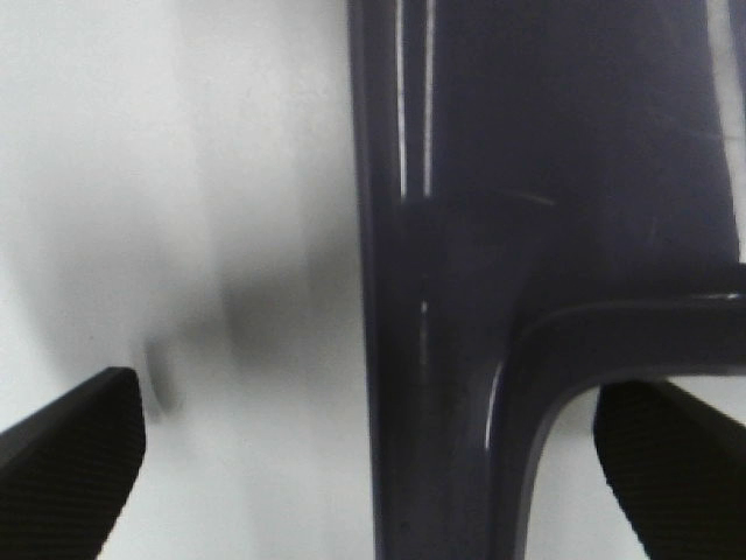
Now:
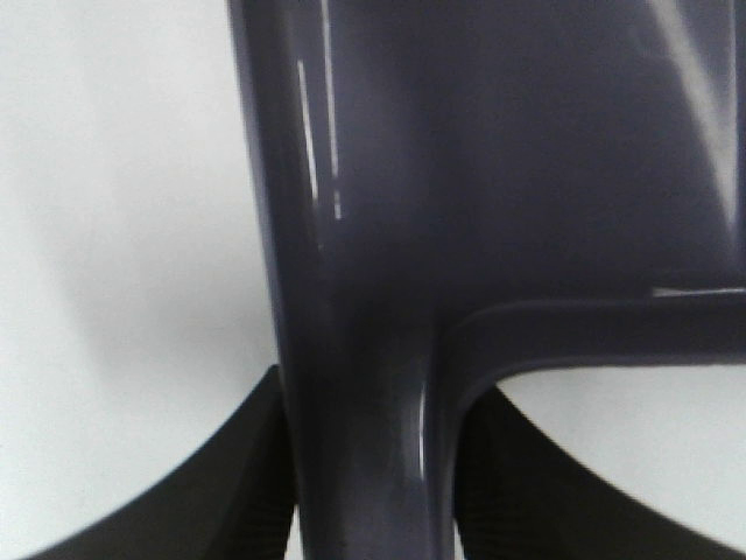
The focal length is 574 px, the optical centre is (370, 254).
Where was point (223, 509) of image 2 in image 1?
on the gripper
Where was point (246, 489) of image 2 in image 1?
on the gripper
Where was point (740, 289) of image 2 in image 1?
out of view
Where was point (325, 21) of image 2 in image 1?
out of view
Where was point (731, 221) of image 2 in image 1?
out of view
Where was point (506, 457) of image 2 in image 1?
on the gripper
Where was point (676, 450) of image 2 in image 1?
out of view
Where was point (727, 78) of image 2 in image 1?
out of view
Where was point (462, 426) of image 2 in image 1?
on the gripper
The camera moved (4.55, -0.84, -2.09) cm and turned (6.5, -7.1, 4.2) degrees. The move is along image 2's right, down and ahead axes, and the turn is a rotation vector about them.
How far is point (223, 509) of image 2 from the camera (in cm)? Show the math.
Match in image 1: it moves with the camera, so can't triangulate
Depth by eye ≈ 7.0 cm
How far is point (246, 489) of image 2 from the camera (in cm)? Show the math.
Match in image 1: it moves with the camera, so can't triangulate
Depth by eye ≈ 7.5 cm
